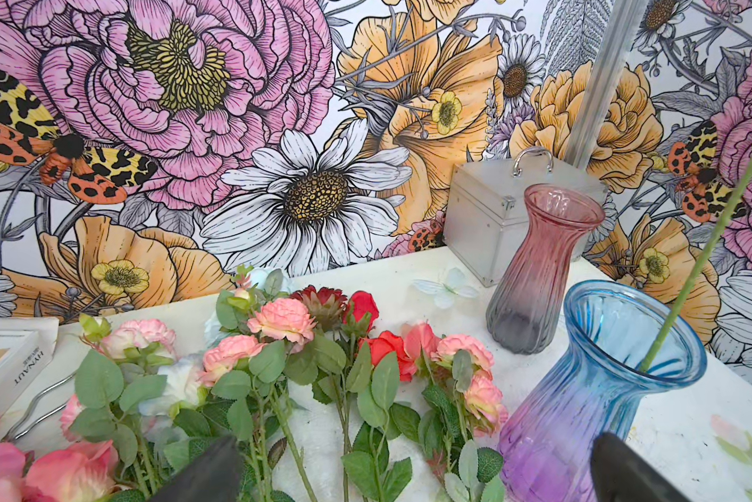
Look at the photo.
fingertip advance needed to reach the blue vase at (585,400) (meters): 0.148
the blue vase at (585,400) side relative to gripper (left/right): right
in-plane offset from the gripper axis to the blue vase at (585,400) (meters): right by 0.135 / down by 0.144
